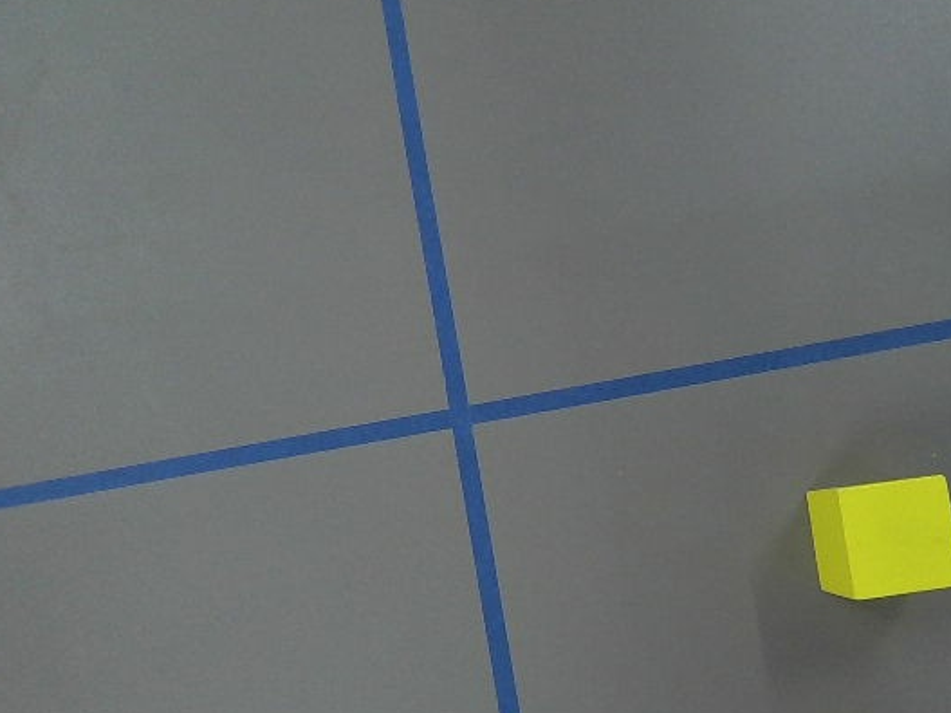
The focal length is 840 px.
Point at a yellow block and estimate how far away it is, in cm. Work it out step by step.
Location: (883, 537)
Edges: (877, 485), (893, 594)
Apparent size = √((893 − 877)² + (594 − 485)²) = 110 px
Real size ≈ 4.8 cm
Depth = focal length × real size ÷ apparent size = 840 × 4.8 ÷ 110 = 36.7 cm
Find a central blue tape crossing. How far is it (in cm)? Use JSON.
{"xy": [394, 13], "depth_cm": 44.6}
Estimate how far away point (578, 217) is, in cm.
43.5
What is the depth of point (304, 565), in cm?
42.1
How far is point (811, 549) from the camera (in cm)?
41.9
